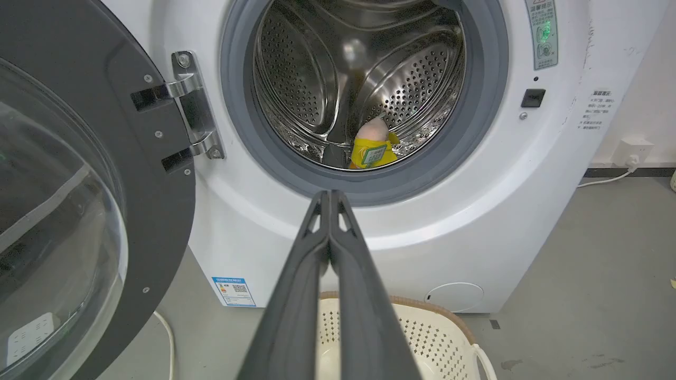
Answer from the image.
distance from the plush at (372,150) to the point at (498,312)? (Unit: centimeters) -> 47.2
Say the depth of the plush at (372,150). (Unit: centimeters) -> 49.6
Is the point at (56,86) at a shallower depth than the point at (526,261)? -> yes
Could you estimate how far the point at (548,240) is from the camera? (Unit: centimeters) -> 72.4
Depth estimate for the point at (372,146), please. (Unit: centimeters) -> 50.1
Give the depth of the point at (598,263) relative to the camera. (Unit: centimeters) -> 65.8
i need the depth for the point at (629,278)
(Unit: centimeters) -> 61.9
